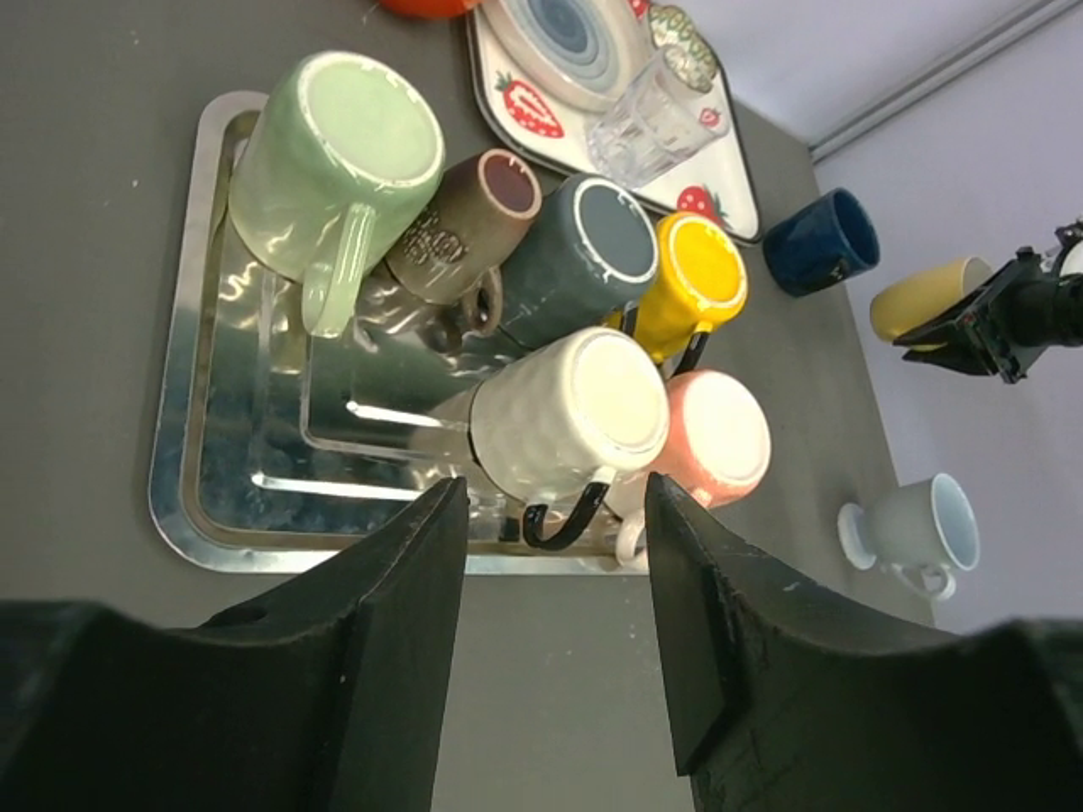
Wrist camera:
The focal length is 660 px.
- Find the distance between the green mug @ [340, 168] and the white mug @ [919, 532]. (in mm) No need to be exact. Reply in plain English.
- Looks like 545 mm.
- Work out how far the metal tray @ [295, 440] is from the camera's viewpoint. (in mm) No need to be exact. Reply in plain English.
- Close to 329 mm.
- Give the true size of the green mug @ [340, 168] along its longest axis. (in mm) No need to be exact. Reply in plain English.
- It's about 116 mm long.
- Farther one, the white mug @ [919, 532] or the green mug @ [340, 168]? Reply in plain English.
- The white mug, by depth.
